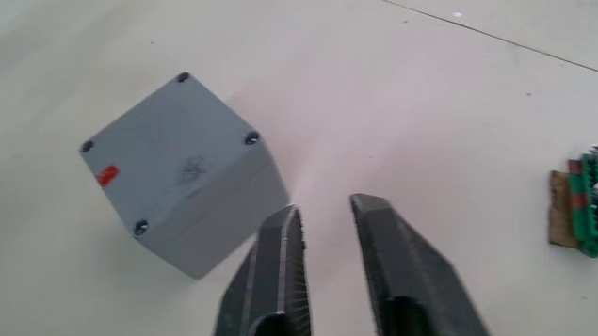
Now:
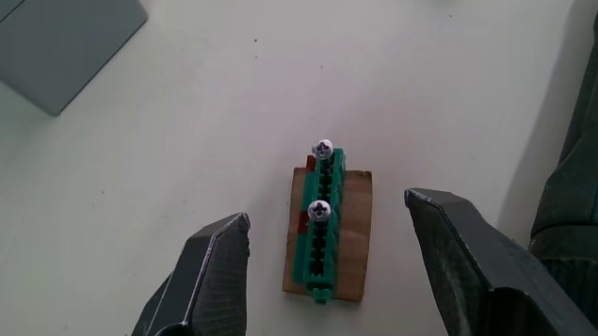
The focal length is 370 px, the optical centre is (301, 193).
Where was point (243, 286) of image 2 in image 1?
on the gripper
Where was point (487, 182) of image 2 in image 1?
out of view
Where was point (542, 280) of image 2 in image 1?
on the gripper
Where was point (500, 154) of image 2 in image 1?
out of view
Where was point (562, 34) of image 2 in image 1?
out of view
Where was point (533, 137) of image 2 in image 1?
out of view
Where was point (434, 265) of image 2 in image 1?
on the gripper
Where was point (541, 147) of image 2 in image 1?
out of view
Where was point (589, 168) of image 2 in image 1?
out of view
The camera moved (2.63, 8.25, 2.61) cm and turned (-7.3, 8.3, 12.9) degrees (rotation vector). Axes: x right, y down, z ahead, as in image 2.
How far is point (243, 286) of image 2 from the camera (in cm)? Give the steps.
In image 1: it moves with the camera, so can't triangulate
Depth ≈ 10.7 cm
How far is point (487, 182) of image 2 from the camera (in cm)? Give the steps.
In image 1: out of view, so can't triangulate
Depth ≈ 12.0 cm
